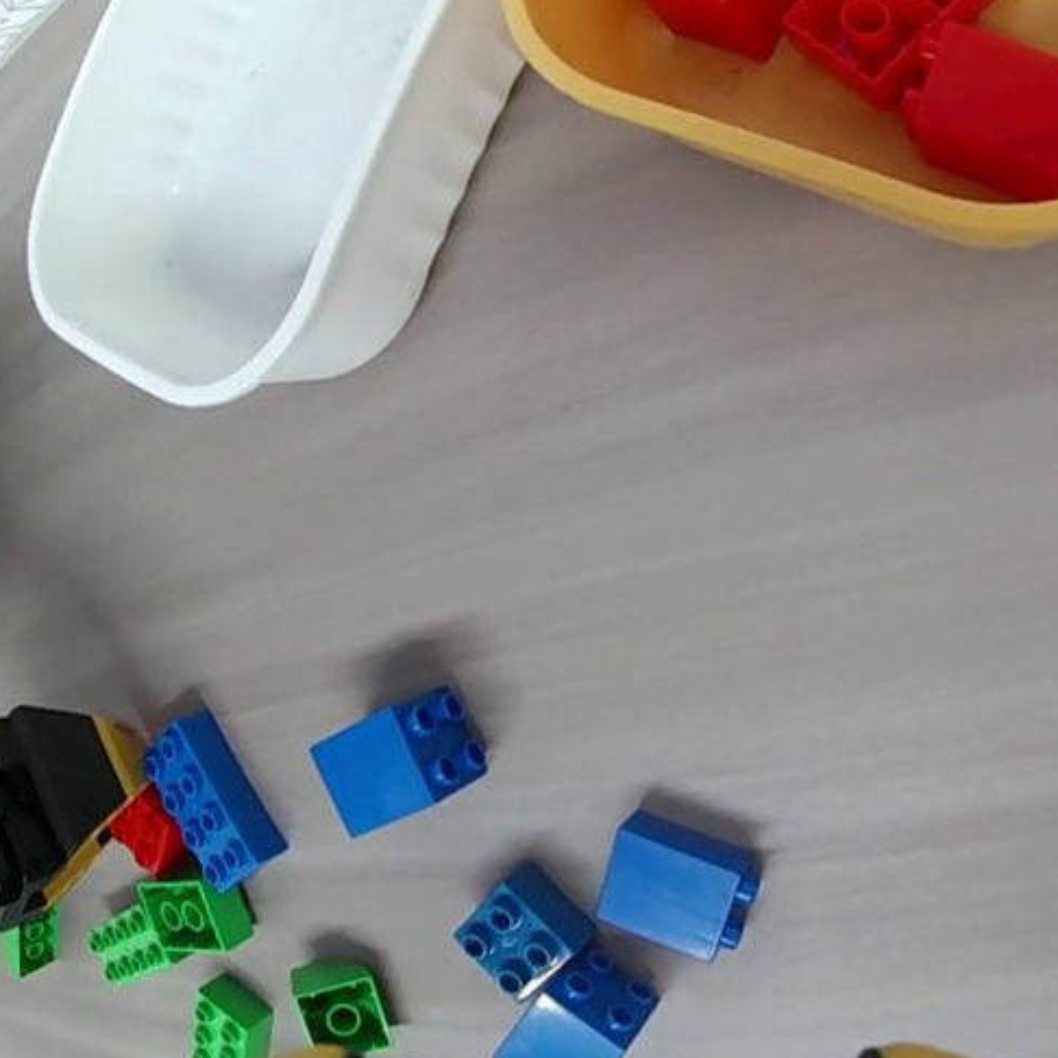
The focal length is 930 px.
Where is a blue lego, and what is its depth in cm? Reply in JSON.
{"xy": [412, 754], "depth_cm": 26.1}
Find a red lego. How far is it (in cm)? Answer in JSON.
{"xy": [1000, 107], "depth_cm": 16.7}
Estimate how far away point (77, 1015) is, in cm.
43.7
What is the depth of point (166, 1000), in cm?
38.9
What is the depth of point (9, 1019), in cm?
48.9
